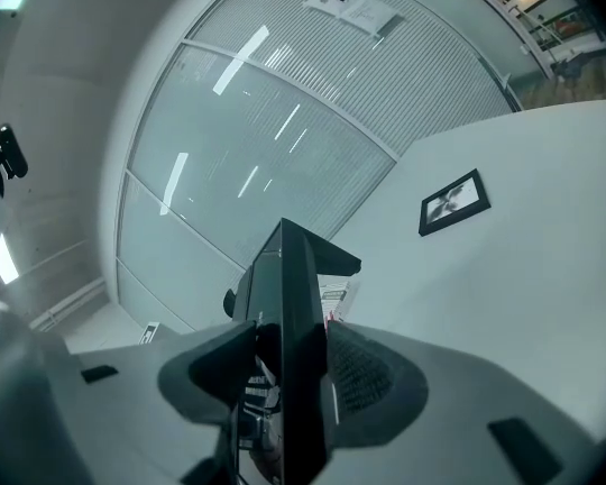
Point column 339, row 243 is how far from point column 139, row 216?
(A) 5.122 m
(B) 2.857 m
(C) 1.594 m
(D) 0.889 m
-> C
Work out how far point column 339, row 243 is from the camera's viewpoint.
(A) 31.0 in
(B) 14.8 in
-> A
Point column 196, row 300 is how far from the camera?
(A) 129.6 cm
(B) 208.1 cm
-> A
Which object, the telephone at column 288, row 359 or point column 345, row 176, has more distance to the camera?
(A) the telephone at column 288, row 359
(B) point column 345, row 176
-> B
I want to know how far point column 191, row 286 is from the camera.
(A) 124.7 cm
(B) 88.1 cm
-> A
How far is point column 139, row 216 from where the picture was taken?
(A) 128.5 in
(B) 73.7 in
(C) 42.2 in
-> C
